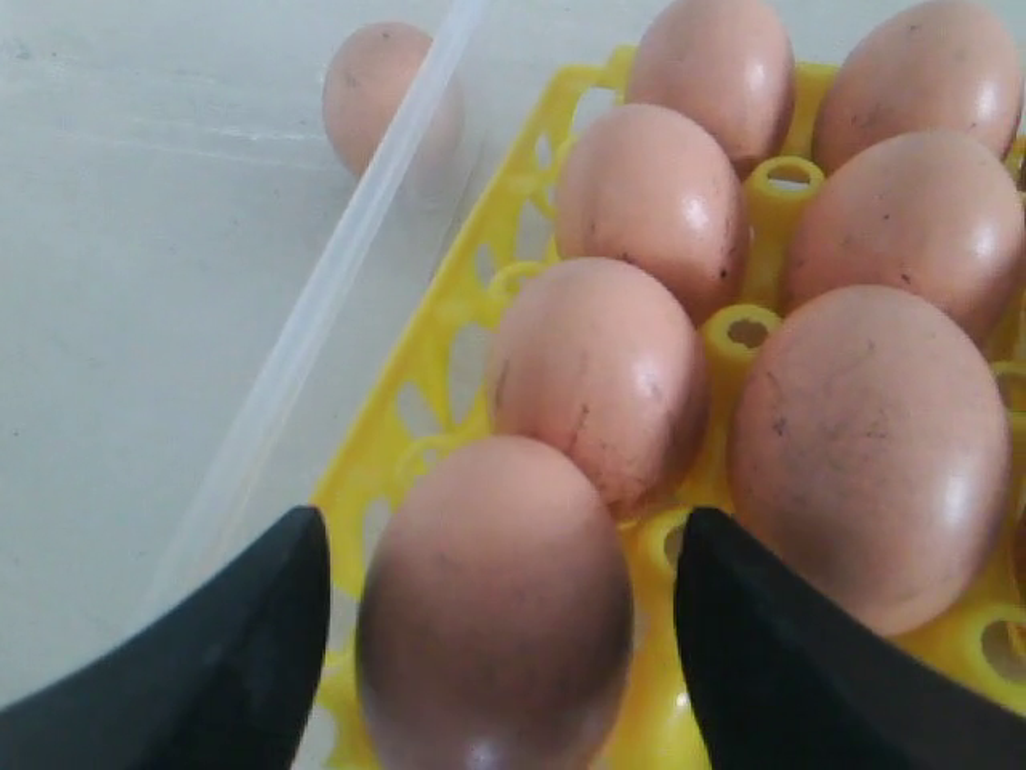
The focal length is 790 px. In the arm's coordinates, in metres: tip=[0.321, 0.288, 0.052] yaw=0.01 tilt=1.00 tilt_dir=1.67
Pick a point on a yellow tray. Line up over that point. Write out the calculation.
Yellow tray: pixel (973, 642)
Going straight down, the gripper lands at: (507, 561)
Offset right in the picture ~ 0.068 m
Offset up in the picture ~ -0.010 m
Picture right, in the arm's axes = (cos(yaw), sin(yaw)) = (cos(0.01), sin(0.01)) = (1.000, 0.010)
Picture up, in the arm's axes = (-sin(yaw), cos(yaw)) = (-0.010, 1.000)
Move = offset right * picture right + offset up * picture up = 0.068 * (1.000, 0.010) + (-0.010) * (-0.010, 1.000) = (0.068, -0.009) m
Target = tip + move = (0.321, 0.288) + (0.068, -0.009) = (0.389, 0.279) m
Length of the move = sqrt(0.068**2 + (-0.009)**2) = 0.069 m
Lined up before moving (within 0.02 m)? 0.069 >= 0.02, so no
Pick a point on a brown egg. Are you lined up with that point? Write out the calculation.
Brown egg: pixel (497, 618)
Going straight down, the gripper lands at: (507, 561)
Offset right in the picture ~ 0.000 m
Offset up in the picture ~ -0.013 m
Picture right, in the arm's axes = (cos(yaw), sin(yaw)) = (cos(0.01), sin(0.01)) = (1.000, 0.010)
Picture up, in the arm's axes = (-sin(yaw), cos(yaw)) = (-0.010, 1.000)
Move = offset right * picture right + offset up * picture up = 0.000 * (1.000, 0.010) + (-0.013) * (-0.010, 1.000) = (0.000, -0.013) m
Target = tip + move = (0.321, 0.288) + (0.000, -0.013) = (0.321, 0.275) m
Length of the move = sqrt(0.000**2 + (-0.013)**2) = 0.013 m
Lined up (within 0.02 m)? 0.013 < 0.02, so yes
